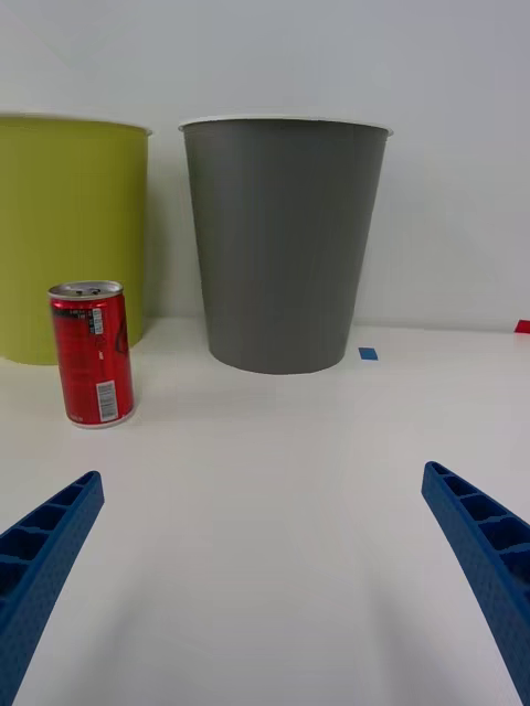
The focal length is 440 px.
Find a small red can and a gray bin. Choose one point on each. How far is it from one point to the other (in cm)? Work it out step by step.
Small red can: at (91, 329), depth: about 30.1 cm
Gray bin: at (282, 232), depth: about 37.5 cm
Offset across the image: about 16.2 cm
Depth offset = 37.5 - 30.1 = 7.4 cm
Total distance = sqrt(offset across the image^2 + depth offset^2) = sqrt(16.2^2 + 7.4^2) = 17.8 cm
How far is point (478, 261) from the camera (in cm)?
55.2
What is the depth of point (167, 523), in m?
0.245
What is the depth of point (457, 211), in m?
0.527
